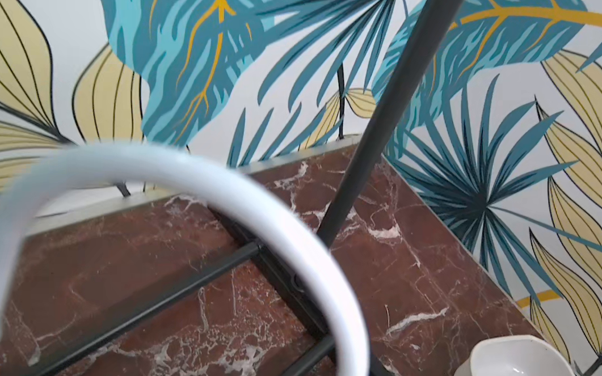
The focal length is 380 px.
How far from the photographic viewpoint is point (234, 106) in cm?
60.1

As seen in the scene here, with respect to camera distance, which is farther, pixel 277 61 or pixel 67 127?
pixel 277 61

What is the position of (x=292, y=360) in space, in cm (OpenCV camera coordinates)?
(-1.1, 20.6, 46.1)

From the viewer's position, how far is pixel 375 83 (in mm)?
778

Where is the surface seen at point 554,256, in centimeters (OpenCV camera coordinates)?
(42.7, 11.1, 63.1)

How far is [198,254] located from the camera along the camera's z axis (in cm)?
52.5

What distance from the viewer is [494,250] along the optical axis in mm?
717

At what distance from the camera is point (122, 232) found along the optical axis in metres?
0.515

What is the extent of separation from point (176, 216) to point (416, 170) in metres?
0.513

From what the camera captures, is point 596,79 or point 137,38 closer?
point 137,38

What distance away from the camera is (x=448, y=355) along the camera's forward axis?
0.530 m

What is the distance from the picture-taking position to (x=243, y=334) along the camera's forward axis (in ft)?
1.528

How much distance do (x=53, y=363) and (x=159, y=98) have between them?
1.037 feet

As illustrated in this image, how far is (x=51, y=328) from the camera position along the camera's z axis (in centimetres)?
41.0

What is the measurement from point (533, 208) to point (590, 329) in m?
0.208

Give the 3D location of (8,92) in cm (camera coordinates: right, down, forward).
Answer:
(-29.8, -8.8, 40.5)

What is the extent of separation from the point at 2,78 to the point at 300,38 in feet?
1.219

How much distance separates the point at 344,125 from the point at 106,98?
0.465 metres

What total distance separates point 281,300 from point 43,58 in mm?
370

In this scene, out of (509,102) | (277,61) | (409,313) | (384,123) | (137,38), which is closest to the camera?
(384,123)

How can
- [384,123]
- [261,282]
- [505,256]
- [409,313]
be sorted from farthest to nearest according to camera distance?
[505,256] → [409,313] → [261,282] → [384,123]

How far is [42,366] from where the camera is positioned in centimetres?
35.6
